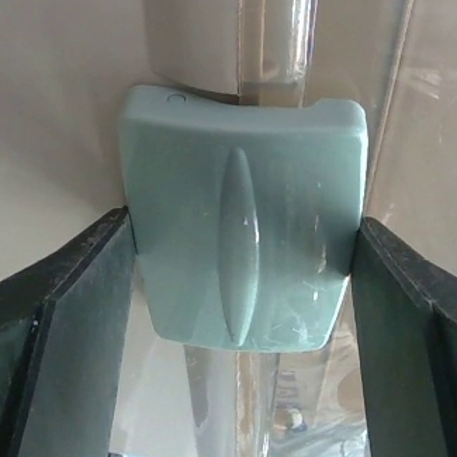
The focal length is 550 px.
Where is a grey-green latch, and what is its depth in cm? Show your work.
Position in the image: (245, 194)
Opposite edges: (131, 213), (356, 229)
Span in the image = sqrt((356 - 131)^2 + (229 - 213)^2) = 226 px
Actual span ≈ 5.3 cm
Depth = focal length * actual span / span in the image = 550 * 5.3 / 226 = 12.9 cm
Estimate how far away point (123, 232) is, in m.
0.130
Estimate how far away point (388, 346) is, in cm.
10.2
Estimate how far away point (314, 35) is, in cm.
11.9
